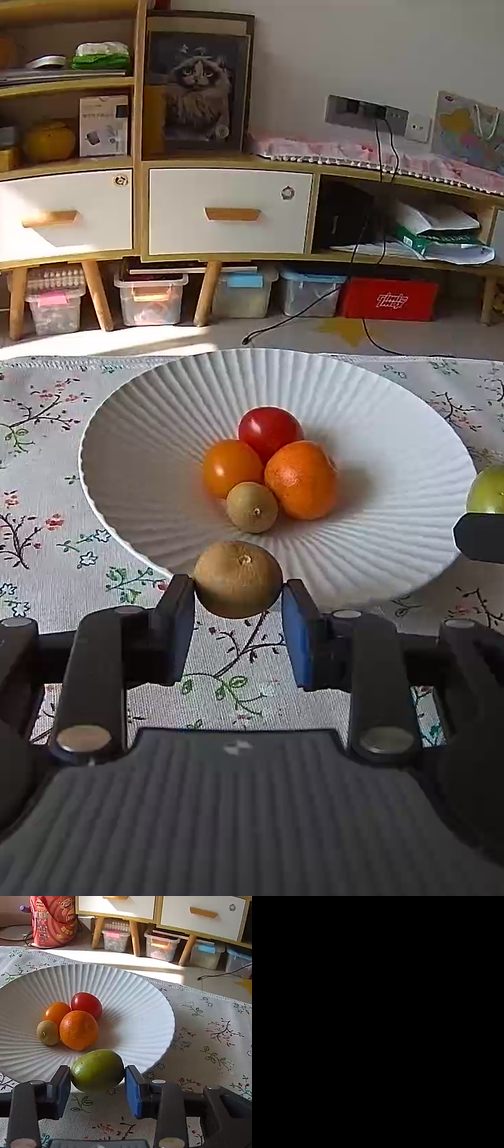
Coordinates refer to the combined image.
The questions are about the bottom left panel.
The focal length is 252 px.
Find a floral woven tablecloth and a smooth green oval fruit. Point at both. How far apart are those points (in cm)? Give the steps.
Floral woven tablecloth: pixel (251, 1053), depth ~ 27.1 cm
Smooth green oval fruit: pixel (98, 1069), depth ~ 13.1 cm
Gap across the image ~ 19.4 cm
Depth gap = 27.1 - 13.1 = 14.0 cm
Distance = sqrt(gap across the image**2 + depth gap**2) = sqrt(19.4**2 + 14.0**2) = 23.9 cm
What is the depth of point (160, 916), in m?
1.010
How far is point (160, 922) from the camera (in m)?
1.026
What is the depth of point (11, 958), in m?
0.419
